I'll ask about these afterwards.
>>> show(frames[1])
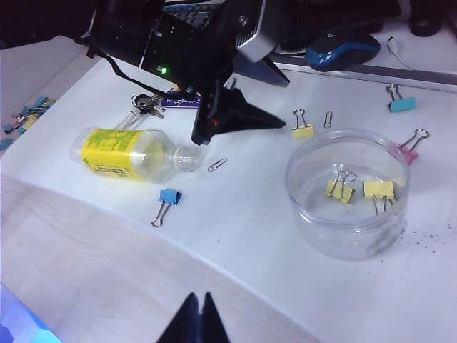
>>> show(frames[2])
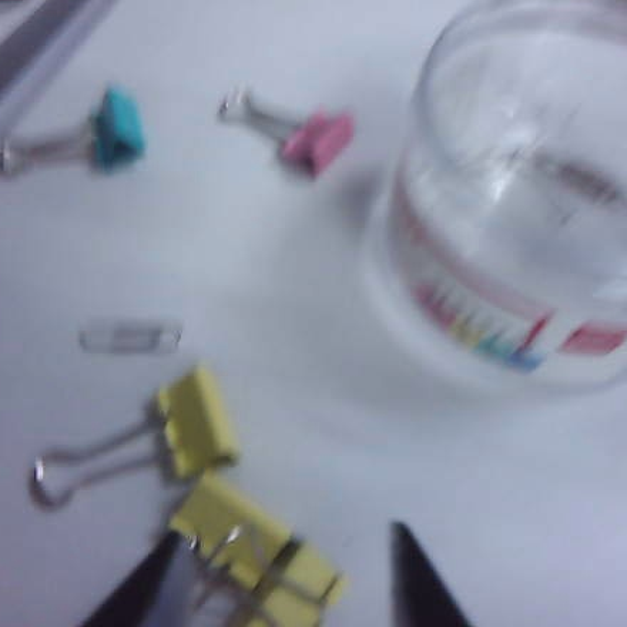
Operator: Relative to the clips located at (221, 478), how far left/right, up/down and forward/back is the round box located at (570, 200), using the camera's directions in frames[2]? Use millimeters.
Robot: right: 112, up: 81, forward: 62
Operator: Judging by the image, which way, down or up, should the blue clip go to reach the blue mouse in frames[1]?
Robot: up
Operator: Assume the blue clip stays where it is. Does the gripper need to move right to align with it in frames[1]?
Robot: yes
